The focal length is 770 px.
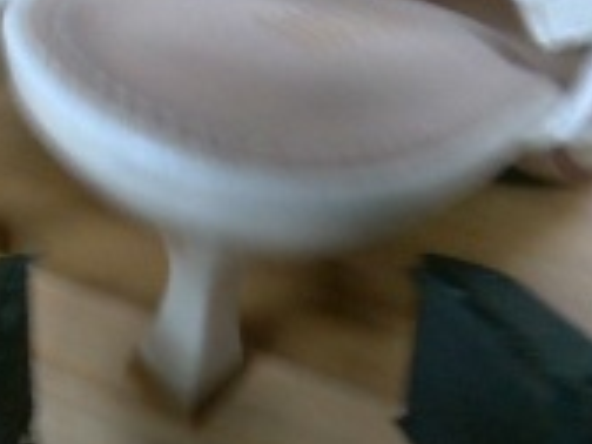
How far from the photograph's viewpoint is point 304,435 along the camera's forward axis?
5.36 inches

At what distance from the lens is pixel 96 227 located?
15.9cm

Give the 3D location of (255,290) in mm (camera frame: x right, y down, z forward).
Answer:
(-9, 14, 155)

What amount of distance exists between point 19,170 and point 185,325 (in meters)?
0.061

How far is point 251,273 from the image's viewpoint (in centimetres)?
15.8

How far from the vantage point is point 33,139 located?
173 millimetres

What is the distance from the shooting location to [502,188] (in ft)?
0.614

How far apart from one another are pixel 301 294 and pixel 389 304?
1.8 cm

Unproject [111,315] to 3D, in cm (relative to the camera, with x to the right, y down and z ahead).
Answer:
(-3.6, 1.8, 14.3)

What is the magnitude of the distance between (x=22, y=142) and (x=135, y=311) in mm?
56

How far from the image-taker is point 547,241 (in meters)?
0.178

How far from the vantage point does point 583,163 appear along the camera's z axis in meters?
0.193

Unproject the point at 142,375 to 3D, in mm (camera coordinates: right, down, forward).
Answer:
(-28, 28, 137)

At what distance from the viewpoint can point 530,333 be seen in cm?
8.5

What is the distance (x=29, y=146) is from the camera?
6.74 inches

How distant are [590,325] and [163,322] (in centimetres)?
8.6
